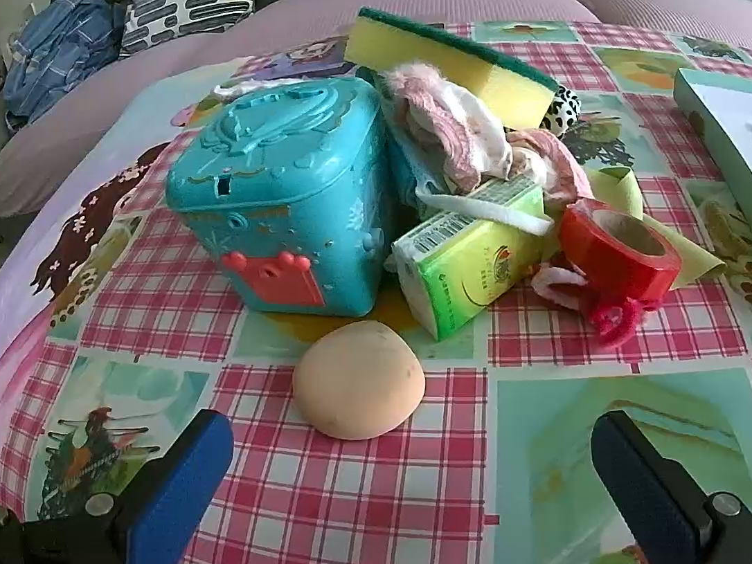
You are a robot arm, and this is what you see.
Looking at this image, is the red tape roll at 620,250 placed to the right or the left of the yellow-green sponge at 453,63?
right
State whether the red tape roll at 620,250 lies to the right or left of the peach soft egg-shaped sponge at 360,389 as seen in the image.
right
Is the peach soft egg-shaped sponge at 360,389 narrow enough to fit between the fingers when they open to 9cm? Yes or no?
yes
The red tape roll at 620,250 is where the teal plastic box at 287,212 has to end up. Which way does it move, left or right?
right
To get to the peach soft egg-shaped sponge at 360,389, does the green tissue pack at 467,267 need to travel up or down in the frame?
down
